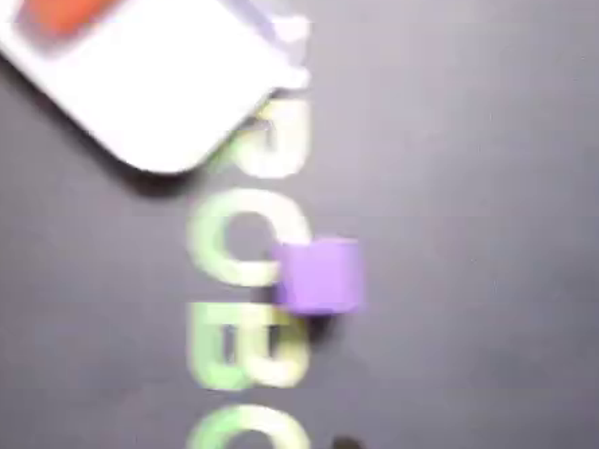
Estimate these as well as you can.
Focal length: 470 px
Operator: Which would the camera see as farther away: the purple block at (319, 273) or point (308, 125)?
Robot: Point (308, 125)
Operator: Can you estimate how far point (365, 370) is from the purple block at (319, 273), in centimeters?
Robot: Around 4.4 cm
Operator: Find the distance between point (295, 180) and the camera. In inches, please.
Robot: Around 6.5 in
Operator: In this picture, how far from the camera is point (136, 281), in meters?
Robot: Around 0.153 m
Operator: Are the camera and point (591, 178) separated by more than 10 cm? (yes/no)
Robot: Yes
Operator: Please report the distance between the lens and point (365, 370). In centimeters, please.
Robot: Around 16.3 cm
